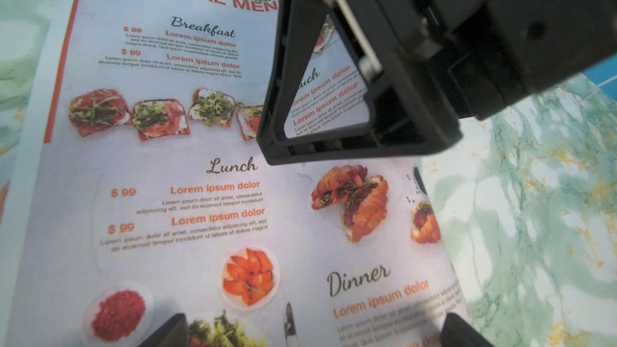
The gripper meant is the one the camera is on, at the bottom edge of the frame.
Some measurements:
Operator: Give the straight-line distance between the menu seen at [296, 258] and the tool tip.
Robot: 3.4 centimeters.
